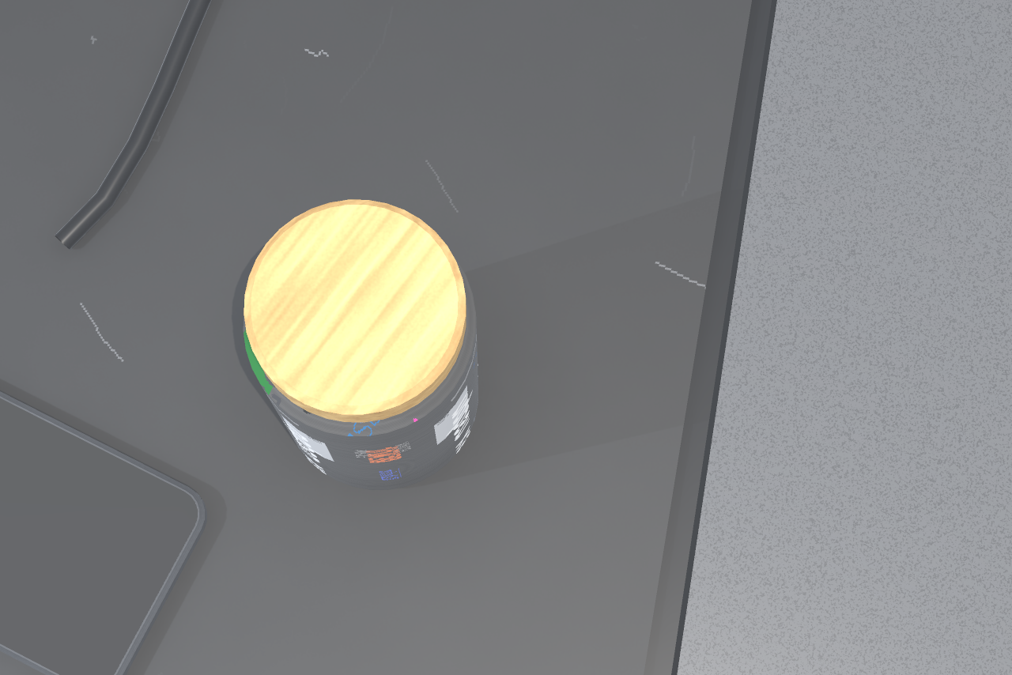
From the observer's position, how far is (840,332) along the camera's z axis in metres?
1.289

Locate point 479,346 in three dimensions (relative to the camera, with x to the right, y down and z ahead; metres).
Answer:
(-0.009, 0.003, 0.610)

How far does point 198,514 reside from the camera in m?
0.589

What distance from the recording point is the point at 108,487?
0.591 m

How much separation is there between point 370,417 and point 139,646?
0.146 meters

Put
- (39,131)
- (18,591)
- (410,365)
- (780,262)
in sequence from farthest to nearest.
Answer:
(780,262) → (39,131) → (18,591) → (410,365)

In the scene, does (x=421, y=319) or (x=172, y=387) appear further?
(x=172, y=387)

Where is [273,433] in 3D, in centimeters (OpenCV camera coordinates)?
(-7.5, 3.1, 60.3)

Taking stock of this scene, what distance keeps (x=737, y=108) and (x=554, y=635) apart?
7.39 inches

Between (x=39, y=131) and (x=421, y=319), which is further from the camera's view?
(x=39, y=131)

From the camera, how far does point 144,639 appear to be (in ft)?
1.921

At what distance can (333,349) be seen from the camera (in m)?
0.482

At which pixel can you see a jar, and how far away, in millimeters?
[365,342], 482 millimeters

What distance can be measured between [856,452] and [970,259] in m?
0.160

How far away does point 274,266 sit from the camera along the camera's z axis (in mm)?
487

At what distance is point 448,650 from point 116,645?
103 millimetres

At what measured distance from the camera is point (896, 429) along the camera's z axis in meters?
1.274

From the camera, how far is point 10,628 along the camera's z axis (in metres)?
0.581
